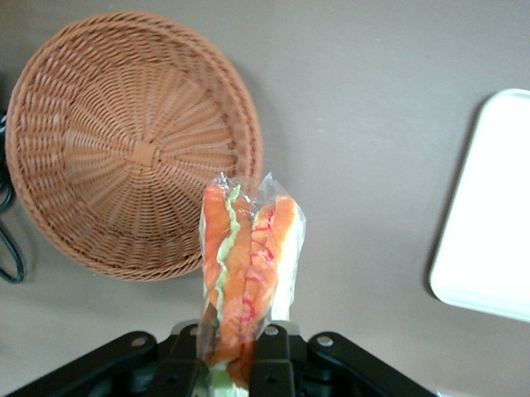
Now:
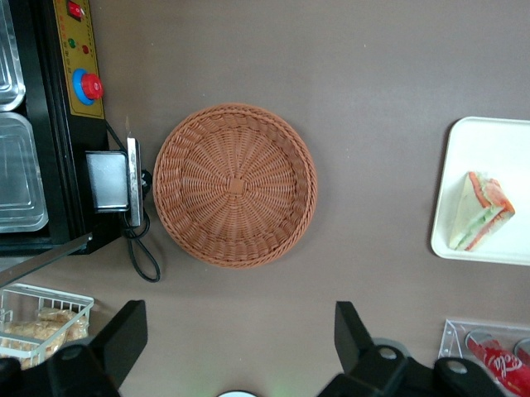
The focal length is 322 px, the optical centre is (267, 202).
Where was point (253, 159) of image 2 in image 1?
[174, 114]
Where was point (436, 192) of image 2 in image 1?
[448, 199]
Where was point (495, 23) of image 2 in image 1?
out of view
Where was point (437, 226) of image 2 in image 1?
[442, 253]
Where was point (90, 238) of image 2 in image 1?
out of view
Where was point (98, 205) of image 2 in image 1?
out of view
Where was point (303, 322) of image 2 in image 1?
hidden
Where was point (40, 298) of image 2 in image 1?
out of view
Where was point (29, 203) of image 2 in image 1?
out of view
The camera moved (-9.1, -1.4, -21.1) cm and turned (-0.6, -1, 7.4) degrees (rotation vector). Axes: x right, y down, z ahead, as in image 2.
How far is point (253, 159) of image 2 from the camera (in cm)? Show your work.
In image 1: (174, 114)
Lens distortion: small
With the camera's turn undone = (174, 114) rotated by (0.6, 1, -7.4) degrees = (169, 123)
Parallax in x = 169 - 253 = -84 px
Pixels from centre = 169 - 267 = -98 px
Depth = (focal length * move right - pixels from centre * move ahead) / parallax = (322 * (-9.1) - (-98) * (-21.1)) / (-84) = (-2930.2 - 2067.8) / (-84) = -4998 / (-84) = 59.5 cm
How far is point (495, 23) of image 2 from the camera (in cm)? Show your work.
In image 1: out of view, so can't triangulate
Depth ≈ 54.6 cm
